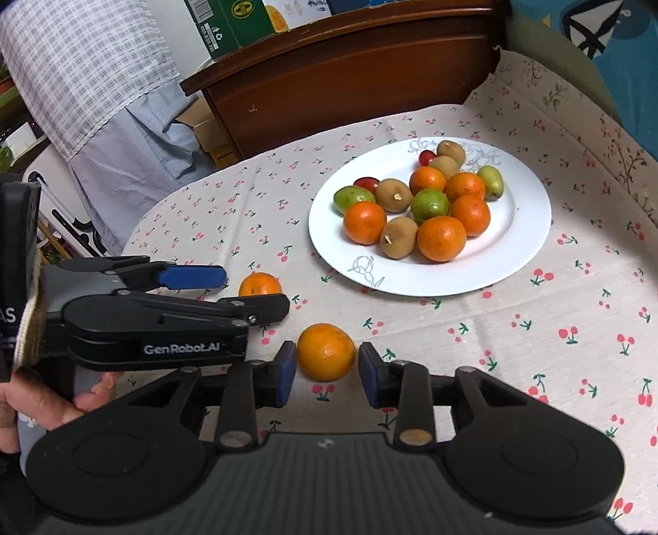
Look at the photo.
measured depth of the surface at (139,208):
62.4 cm
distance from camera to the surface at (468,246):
19.8 cm
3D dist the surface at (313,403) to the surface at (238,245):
18.3 cm
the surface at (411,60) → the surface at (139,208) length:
64.7 cm
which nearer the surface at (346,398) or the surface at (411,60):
the surface at (346,398)
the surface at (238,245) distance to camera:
29.6 cm
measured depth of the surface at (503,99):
27.8 cm
